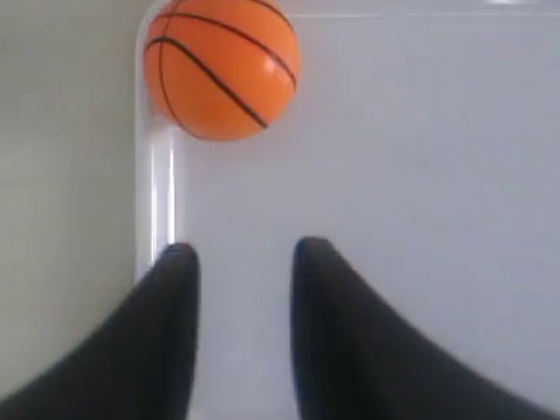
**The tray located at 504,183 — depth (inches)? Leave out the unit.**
12.1

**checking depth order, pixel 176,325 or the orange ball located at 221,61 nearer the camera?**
pixel 176,325

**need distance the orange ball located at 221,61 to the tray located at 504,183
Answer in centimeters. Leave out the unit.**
14.2

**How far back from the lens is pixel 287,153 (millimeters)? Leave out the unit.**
296

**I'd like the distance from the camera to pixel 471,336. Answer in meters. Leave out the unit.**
0.305

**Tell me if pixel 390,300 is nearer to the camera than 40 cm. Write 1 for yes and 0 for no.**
1

